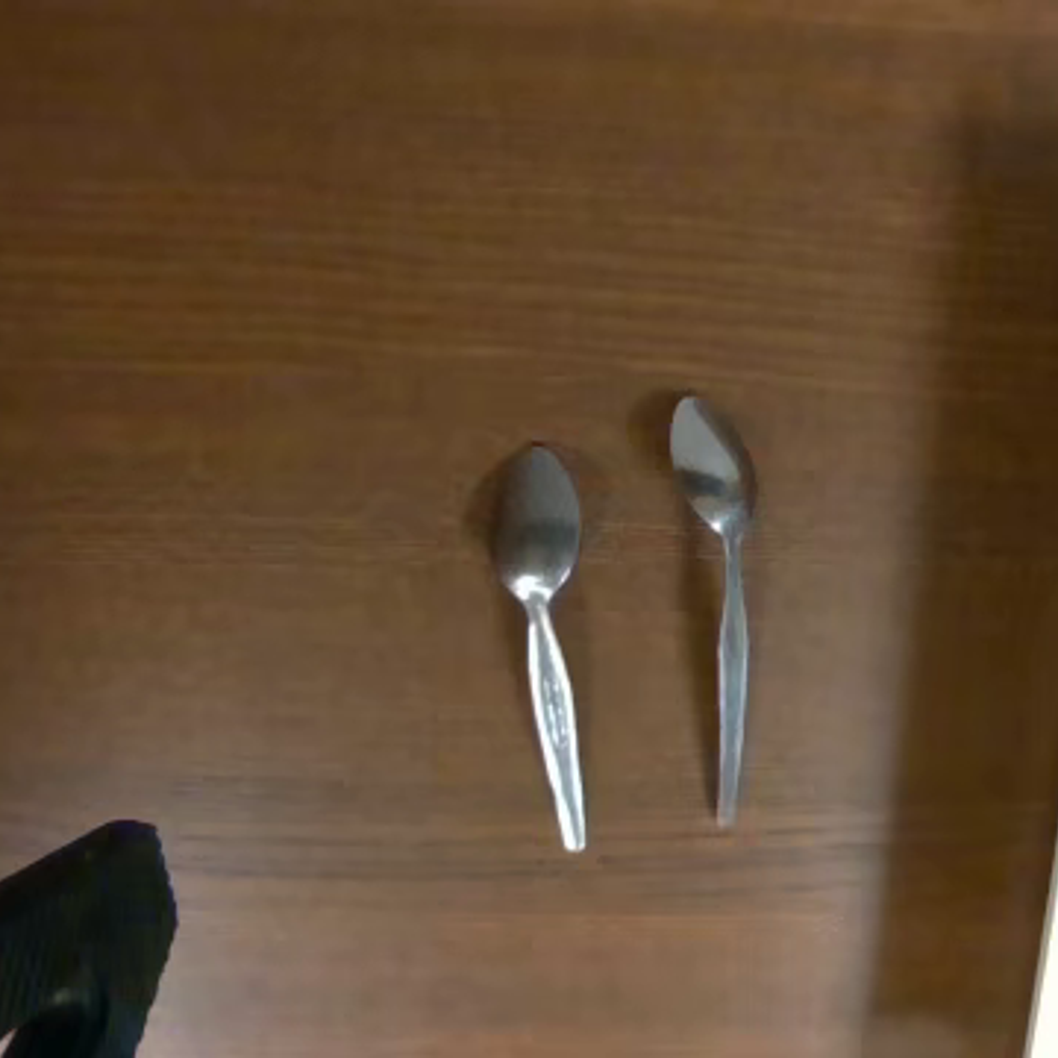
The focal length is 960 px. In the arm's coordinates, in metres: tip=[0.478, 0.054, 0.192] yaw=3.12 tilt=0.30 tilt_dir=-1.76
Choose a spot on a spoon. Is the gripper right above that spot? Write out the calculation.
Spoon: at (539, 524)
Spot straight below the gripper: (590, 536)
Offset right in the picture ≈ -0.015 m
Offset up in the picture ≈ 0.004 m
Picture right, in the arm's axes = (cos(yaw), sin(yaw)) = (cos(3.12), sin(3.12)) = (-1.000, 0.022)
Picture up, in the arm's axes = (-sin(yaw), cos(yaw)) = (-0.022, -1.000)
Move = offset right * picture right + offset up * picture up = -0.015 * (-1.000, 0.022) + 0.004 * (-0.022, -1.000) = (0.015, -0.004) m
Goal = tip + move = (0.478, 0.054) + (0.015, -0.004) = (0.493, 0.050) m
Distance to move = sqrt(0.015^2 + (-0.004)^2) = 0.016 m
Lined up (within 0.02 m)? 0.016 < 0.02, so yes
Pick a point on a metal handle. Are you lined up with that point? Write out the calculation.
Metal handle: at (551, 686)
Spot straight below the gripper: (590, 536)
Offset right in the picture ≈ -0.012 m
Offset up in the picture ≈ -0.048 m
Picture right, in the arm's axes = (cos(yaw), sin(yaw)) = (cos(3.12), sin(3.12)) = (-1.000, 0.022)
Picture up, in the arm's axes = (-sin(yaw), cos(yaw)) = (-0.022, -1.000)
Move = offset right * picture right + offset up * picture up = -0.012 * (-1.000, 0.022) + (-0.048) * (-0.022, -1.000) = (0.013, 0.048) m
Goal = tip + move = (0.478, 0.054) + (0.013, 0.048) = (0.491, 0.102) m
Distance to move = sqrt(0.013^2 + 0.048^2) = 0.050 m
Lined up (within 0.02 m)? 0.050 >= 0.02, so no
